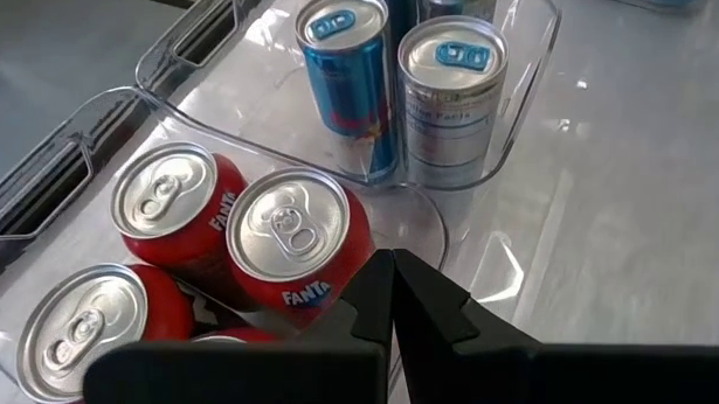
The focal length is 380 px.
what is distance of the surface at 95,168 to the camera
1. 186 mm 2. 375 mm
2
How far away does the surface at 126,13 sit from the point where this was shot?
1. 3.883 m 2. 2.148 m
2
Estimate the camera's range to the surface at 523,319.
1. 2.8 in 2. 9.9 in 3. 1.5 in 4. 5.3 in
2
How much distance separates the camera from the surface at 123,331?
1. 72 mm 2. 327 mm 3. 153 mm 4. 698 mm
3
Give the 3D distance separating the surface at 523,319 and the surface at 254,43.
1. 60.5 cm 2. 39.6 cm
2
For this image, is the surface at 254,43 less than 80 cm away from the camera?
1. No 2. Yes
2
